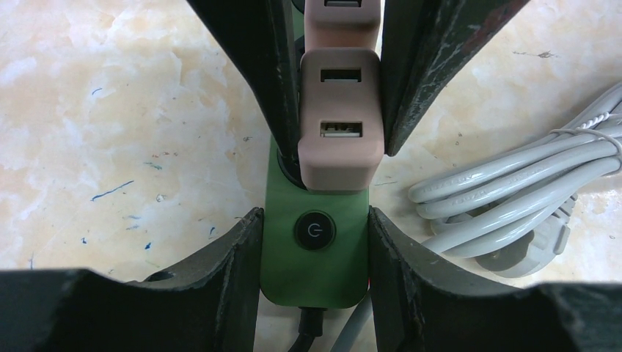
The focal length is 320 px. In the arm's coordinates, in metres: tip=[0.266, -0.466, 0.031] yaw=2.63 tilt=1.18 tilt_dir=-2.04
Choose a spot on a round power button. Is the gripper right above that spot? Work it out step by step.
Round power button: pixel (314, 231)
Spot straight below the gripper: (316, 217)
Offset right in the picture ≈ 0.001 m
Offset up in the picture ≈ -0.010 m
Picture right, in the arm's axes = (cos(yaw), sin(yaw)) = (cos(2.63), sin(2.63)) = (-0.872, 0.490)
Picture up, in the arm's axes = (-sin(yaw), cos(yaw)) = (-0.490, -0.872)
Move = offset right * picture right + offset up * picture up = 0.001 * (-0.872, 0.490) + (-0.010) * (-0.490, -0.872) = (0.004, 0.009) m
Target = tip + move = (0.266, -0.466) + (0.004, 0.009) = (0.270, -0.457) m
Distance to move = sqrt(0.004^2 + 0.009^2) = 0.010 m
Lined up (within 0.02 m)? 0.010 < 0.02, so yes
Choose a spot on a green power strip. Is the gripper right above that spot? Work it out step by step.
Green power strip: pixel (309, 278)
Spot straight below the gripper: (316, 217)
Offset right in the picture ≈ -0.001 m
Offset up in the picture ≈ -0.028 m
Picture right, in the arm's axes = (cos(yaw), sin(yaw)) = (cos(2.63), sin(2.63)) = (-0.872, 0.490)
Picture up, in the arm's axes = (-sin(yaw), cos(yaw)) = (-0.490, -0.872)
Move = offset right * picture right + offset up * picture up = -0.001 * (-0.872, 0.490) + (-0.028) * (-0.490, -0.872) = (0.015, 0.024) m
Target = tip + move = (0.266, -0.466) + (0.015, 0.024) = (0.281, -0.442) m
Distance to move = sqrt(0.015^2 + 0.024^2) = 0.028 m
Lined up (within 0.02 m)? 0.028 >= 0.02, so no
